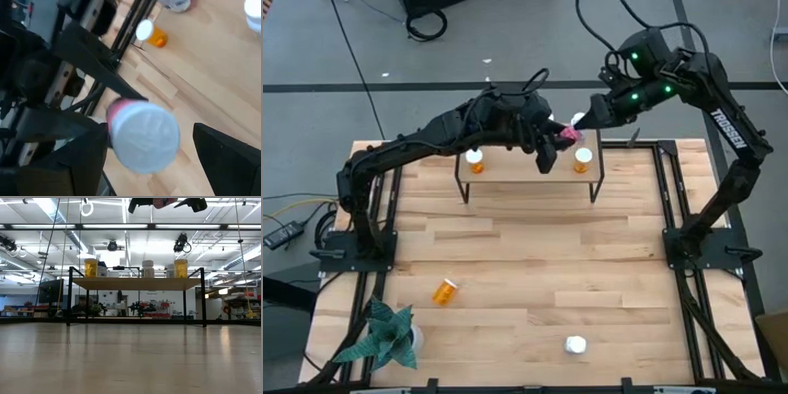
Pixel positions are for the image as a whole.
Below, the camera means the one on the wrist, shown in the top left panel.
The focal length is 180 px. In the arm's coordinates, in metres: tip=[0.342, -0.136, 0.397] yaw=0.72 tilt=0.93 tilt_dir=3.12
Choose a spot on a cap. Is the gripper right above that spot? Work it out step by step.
Cap: at (144, 135)
Spot straight below the gripper: (152, 129)
Gap right in the image ≈ 0.007 m, ignoring height (the point only appears left of the landing spot because of the viewpoint)
Gap up in the image ≈ -0.005 m
Image right, in the arm's axes = (cos(yaw), sin(yaw)) = (cos(0.72), sin(0.72)) = (0.752, 0.659)
Image up, in the arm's axes = (-sin(yaw), cos(yaw)) = (-0.659, 0.752)
Move = gap right * image right + gap up * image up = 0.007 * (0.752, 0.659) + (-0.005) * (-0.659, 0.752) = (0.009, 0.001) m
New position = tip + move = (0.342, -0.136) + (0.009, 0.001) = (0.351, -0.135) m
Length of the move = sqrt(0.009^2 + 0.001^2) = 0.009 m
Lined up (within 0.02 m)? 0.009 < 0.02, so yes
